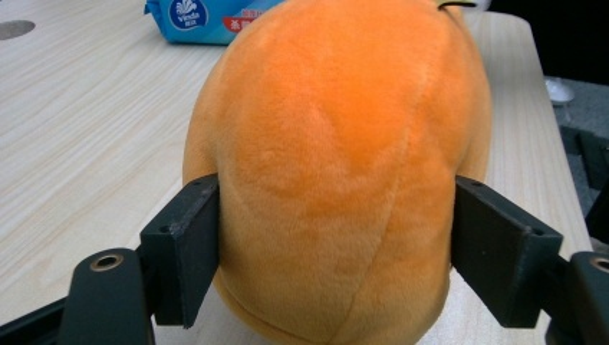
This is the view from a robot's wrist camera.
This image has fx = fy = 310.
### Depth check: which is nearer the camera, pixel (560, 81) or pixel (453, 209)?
Pixel (453, 209), by the look of it.

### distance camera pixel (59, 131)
I'd say 21.8 centimetres.

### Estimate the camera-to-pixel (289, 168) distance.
Roughly 6.5 centimetres.

